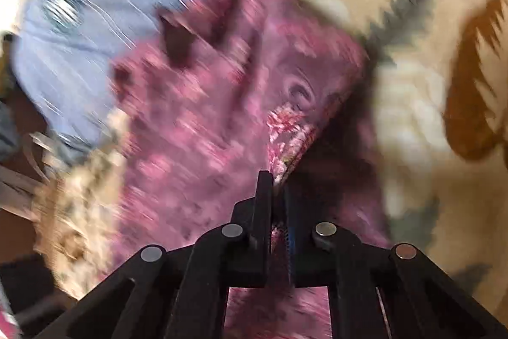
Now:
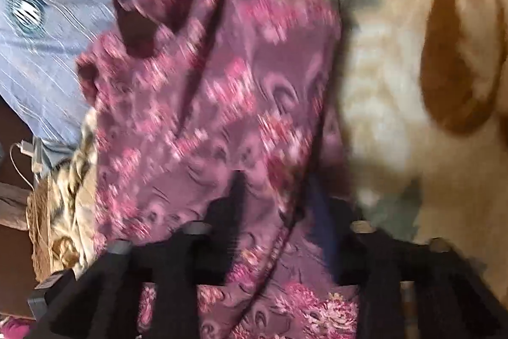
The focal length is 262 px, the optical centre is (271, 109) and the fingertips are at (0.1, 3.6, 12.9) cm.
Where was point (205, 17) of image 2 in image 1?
[251, 39]
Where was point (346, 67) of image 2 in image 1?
[381, 98]
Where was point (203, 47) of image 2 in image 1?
[250, 67]
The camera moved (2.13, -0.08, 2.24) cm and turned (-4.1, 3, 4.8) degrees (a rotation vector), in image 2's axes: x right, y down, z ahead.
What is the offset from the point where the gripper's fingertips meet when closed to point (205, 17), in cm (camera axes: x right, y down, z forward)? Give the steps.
In image 1: (251, 39)
Lens distortion: too large to triangulate
Depth by eye ≈ 23.1 cm
Right of the camera ≈ -6.2 cm
Down from the camera ≈ -8.6 cm
Offset = (right, down, depth) - fingertips = (-6.2, -8.6, 23.1) - (0.1, 3.6, 12.9) = (-6.3, -12.2, 10.2) cm
If I closed now, would that point be between the fingertips? no
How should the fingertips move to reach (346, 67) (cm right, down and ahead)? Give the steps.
In image 1: (381, 98)
Lens distortion: too large to triangulate
Depth by eye ≈ 14.9 cm
Right of the camera = (x - centre x) * depth / focal length = (346 - 271) * 14.9 / 262 = 4.3 cm
Down from the camera = (y - centre y) * depth / focal length = (67 - 109) * 14.9 / 262 = -2.4 cm
Offset = (right, down, depth) - fingertips = (4.3, -2.4, 14.9) - (0.1, 3.6, 12.9) = (4.2, -6.0, 2.0) cm
If I closed now, would that point be between the fingertips? no
